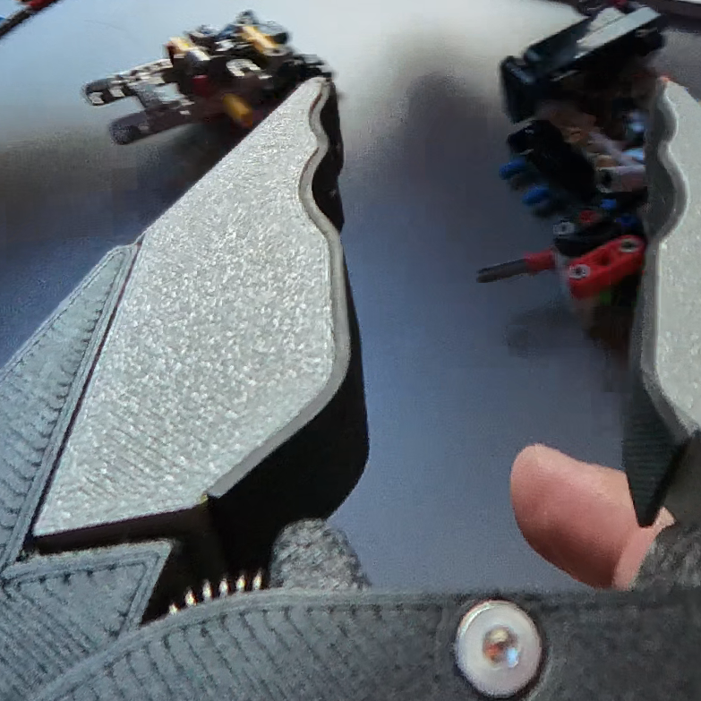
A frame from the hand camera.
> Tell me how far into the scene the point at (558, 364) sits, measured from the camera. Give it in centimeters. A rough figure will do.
Close to 21 centimeters.
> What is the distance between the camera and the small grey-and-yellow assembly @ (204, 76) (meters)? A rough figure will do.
The depth is 0.28 meters.
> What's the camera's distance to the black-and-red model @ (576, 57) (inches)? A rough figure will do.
The camera is 8 inches from the black-and-red model @ (576, 57).
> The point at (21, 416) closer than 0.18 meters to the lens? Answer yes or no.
yes
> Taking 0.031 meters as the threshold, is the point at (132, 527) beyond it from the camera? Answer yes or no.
yes
